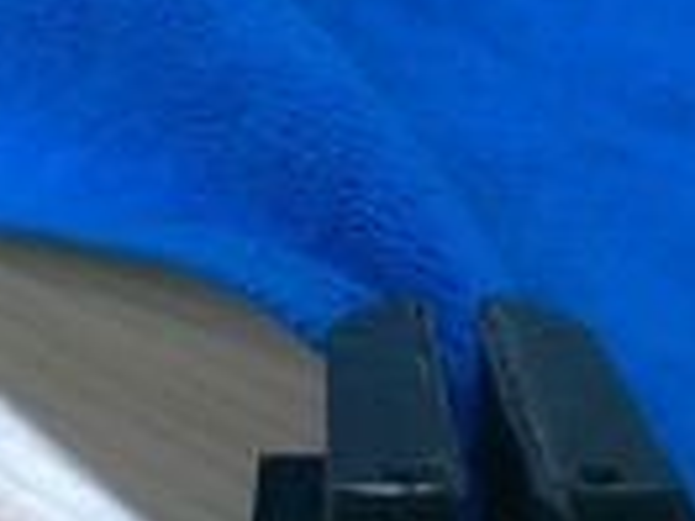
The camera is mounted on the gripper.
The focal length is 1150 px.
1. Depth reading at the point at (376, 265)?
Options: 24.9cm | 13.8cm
13.8cm
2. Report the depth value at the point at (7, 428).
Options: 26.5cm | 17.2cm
17.2cm
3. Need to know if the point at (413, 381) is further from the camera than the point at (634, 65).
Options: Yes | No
No
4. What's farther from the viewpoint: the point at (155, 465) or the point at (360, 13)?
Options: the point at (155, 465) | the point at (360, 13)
the point at (360, 13)
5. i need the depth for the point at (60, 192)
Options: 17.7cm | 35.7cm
17.7cm
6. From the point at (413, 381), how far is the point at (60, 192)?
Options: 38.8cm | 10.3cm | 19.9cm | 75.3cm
10.3cm
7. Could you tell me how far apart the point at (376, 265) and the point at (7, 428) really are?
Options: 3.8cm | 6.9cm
6.9cm
